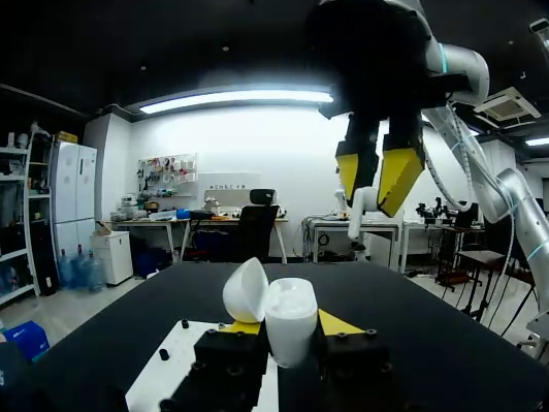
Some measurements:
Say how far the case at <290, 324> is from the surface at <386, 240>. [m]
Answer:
2.88 m.
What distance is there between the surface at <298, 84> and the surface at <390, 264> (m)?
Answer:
2.68 m.
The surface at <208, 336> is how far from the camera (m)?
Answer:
0.08 m.
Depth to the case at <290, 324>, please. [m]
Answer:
0.09 m.
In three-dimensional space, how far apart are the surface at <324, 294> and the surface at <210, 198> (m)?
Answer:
2.79 m.
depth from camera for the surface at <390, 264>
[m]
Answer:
2.32 m.
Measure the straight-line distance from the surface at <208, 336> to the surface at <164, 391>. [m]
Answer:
0.17 m.
